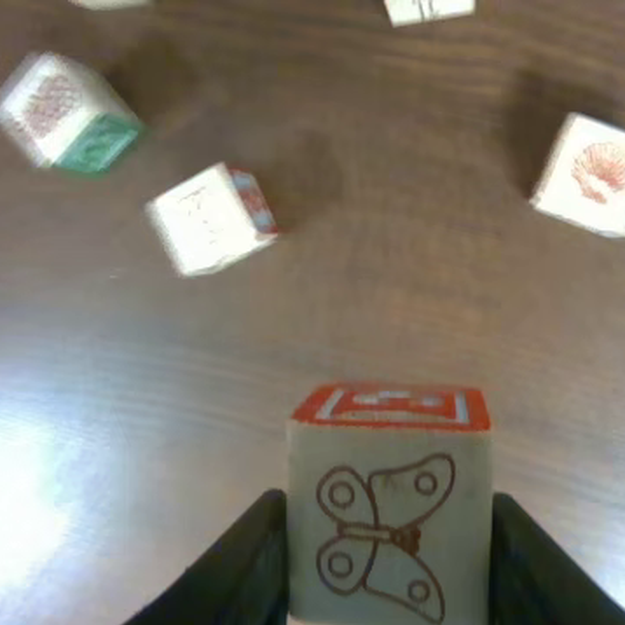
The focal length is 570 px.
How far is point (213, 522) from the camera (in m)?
0.264
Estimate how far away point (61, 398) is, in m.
0.271
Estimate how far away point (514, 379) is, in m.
0.237
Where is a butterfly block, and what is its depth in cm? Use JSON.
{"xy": [391, 498], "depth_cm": 8.1}
